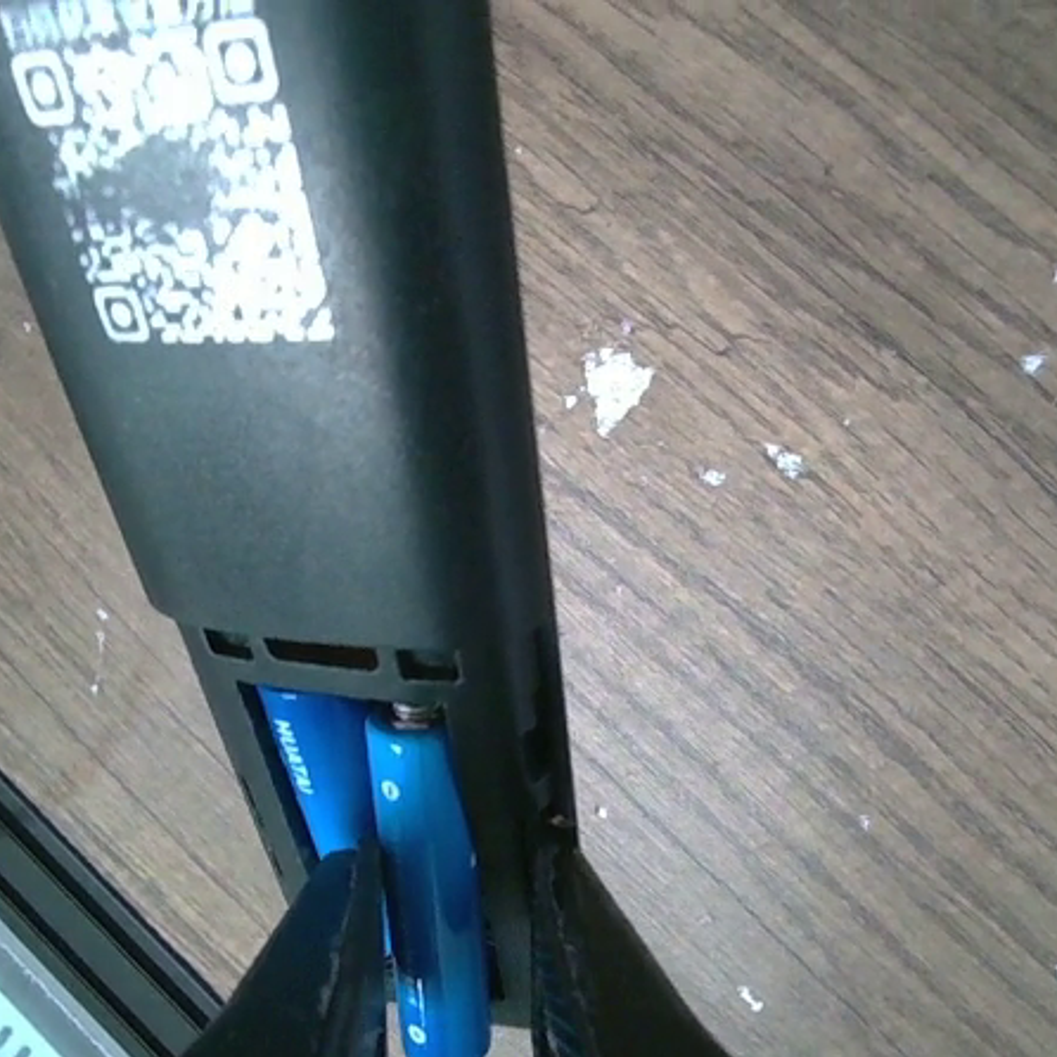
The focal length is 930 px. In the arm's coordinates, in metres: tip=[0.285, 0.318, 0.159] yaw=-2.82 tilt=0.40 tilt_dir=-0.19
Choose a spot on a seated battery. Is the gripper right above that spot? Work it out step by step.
Seated battery: at (295, 754)
Spot straight below the gripper: (491, 902)
Error right in the picture ≈ -0.018 m
Error up in the picture ≈ 0.016 m
Picture right, in the arm's axes = (cos(yaw), sin(yaw)) = (cos(-2.82), sin(-2.82)) = (-0.949, -0.316)
Picture up, in the arm's axes = (-sin(yaw), cos(yaw)) = (0.316, -0.949)
Move = error right × picture right + error up × picture up = -0.018 × (-0.949, -0.316) + 0.016 × (0.316, -0.949) = (0.022, -0.009) m
Target = tip + move = (0.285, 0.318) + (0.022, -0.009) = (0.307, 0.309) m
Length of the move = √(0.022² + (-0.009)²) = 0.024 m
Lined up (within 0.02 m)? 0.024 ≥ 0.02, so no
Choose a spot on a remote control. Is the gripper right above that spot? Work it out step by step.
Remote control: at (295, 285)
Spot straight below the gripper: (491, 902)
Error right in the picture ≈ -0.004 m
Error up in the picture ≈ 0.059 m
Picture right, in the arm's axes = (cos(yaw), sin(yaw)) = (cos(-2.82), sin(-2.82)) = (-0.949, -0.316)
Picture up, in the arm's axes = (-sin(yaw), cos(yaw)) = (0.316, -0.949)
Move = error right × picture right + error up × picture up = -0.004 × (-0.949, -0.316) + 0.059 × (0.316, -0.949) = (0.022, -0.055) m
Target = tip + move = (0.285, 0.318) + (0.022, -0.055) = (0.307, 0.263) m
Length of the move = √(0.022² + (-0.055)²) = 0.059 m
Lined up (within 0.02 m)? 0.059 ≥ 0.02, so no
